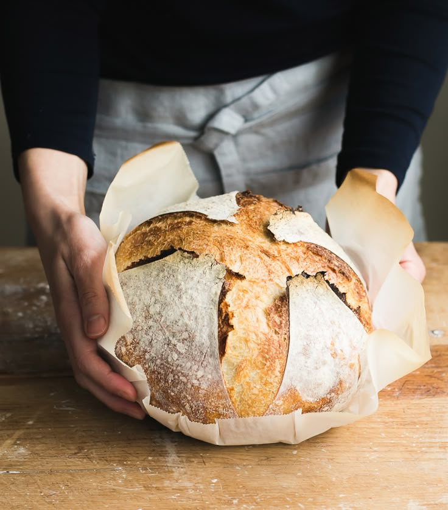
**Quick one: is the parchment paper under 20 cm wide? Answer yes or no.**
No

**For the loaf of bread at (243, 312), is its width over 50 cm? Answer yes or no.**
No

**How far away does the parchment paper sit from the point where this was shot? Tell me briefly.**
Around 84 cm.

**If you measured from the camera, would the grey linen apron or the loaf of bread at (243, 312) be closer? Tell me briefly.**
That's the loaf of bread.

